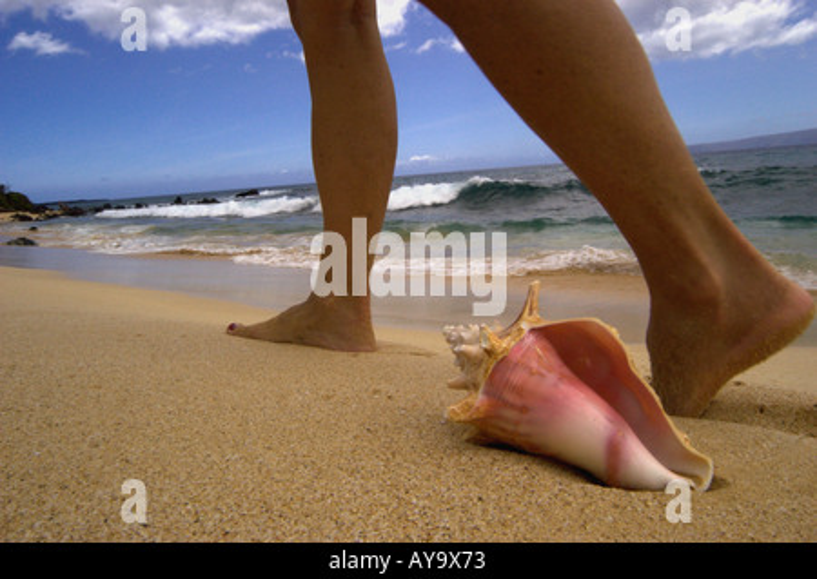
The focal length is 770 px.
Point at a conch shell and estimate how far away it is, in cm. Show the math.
Location: (570, 400)
Edges: (443, 331), (710, 476)
Size in the image = √((710 − 443)² + (476 − 331)²) = 304 px
Actual size ≈ 19.0 cm
Depth = focal length × actual size ÷ size in the image = 770 × 19.0 ÷ 304 = 48.1 cm
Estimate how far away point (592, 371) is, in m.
0.488
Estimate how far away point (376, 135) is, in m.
0.656
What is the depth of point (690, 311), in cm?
52.5
